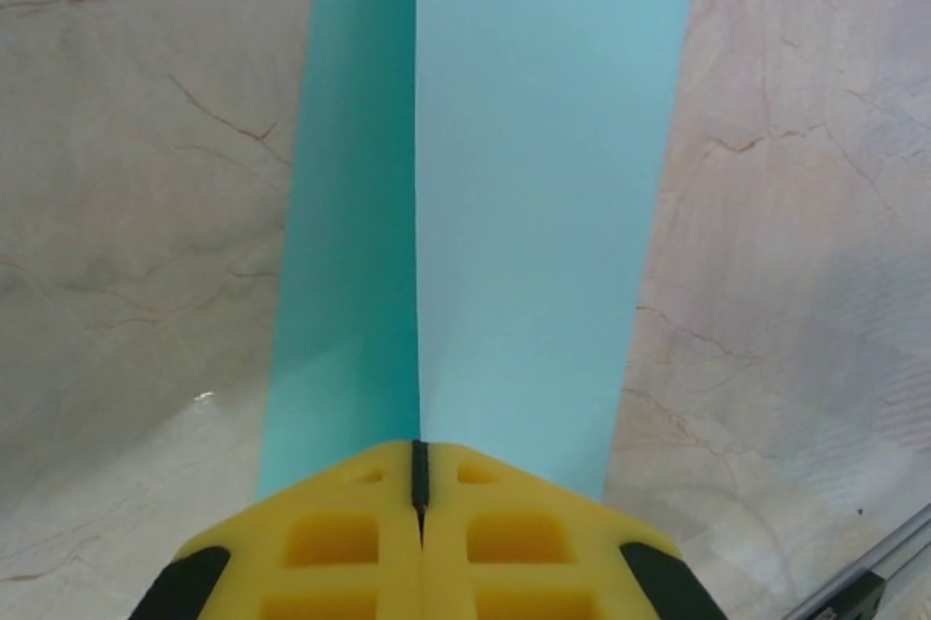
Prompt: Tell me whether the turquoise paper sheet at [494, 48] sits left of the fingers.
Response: No.

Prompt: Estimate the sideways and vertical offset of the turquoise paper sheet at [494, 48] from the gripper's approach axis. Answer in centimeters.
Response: Right 1.4 cm; up 5.4 cm.

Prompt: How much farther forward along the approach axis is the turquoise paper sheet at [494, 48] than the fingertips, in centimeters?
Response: Approximately 5.4 cm.

